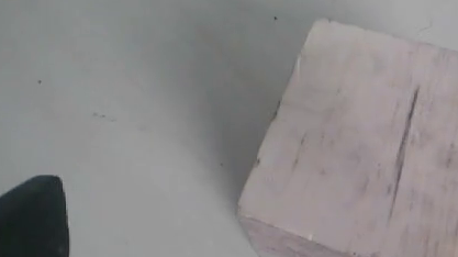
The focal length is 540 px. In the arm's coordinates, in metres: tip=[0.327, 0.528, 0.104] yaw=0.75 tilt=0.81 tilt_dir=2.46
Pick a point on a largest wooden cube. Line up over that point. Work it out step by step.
Largest wooden cube: pixel (379, 175)
Where the gripper would land: (295, 236)
Error right in the picture ≈ 0.026 m
Error up in the picture ≈ 0.017 m
Picture right, in the arm's axes = (cos(yaw), sin(yaw)) = (cos(0.75), sin(0.75)) = (0.732, 0.682)
Picture up, in the arm's axes = (-sin(yaw), cos(yaw)) = (-0.682, 0.732)
Move = error right * picture right + error up * picture up = 0.026 * (0.732, 0.682) + 0.017 * (-0.682, 0.732) = (0.007, 0.030) m
Target = tip + move = (0.327, 0.528) + (0.007, 0.030) = (0.334, 0.558) m
Length of the move = sqrt(0.007^2 + 0.030^2) = 0.031 m
Lined up before moving (within 0.02 m)? 0.031 >= 0.02, so no
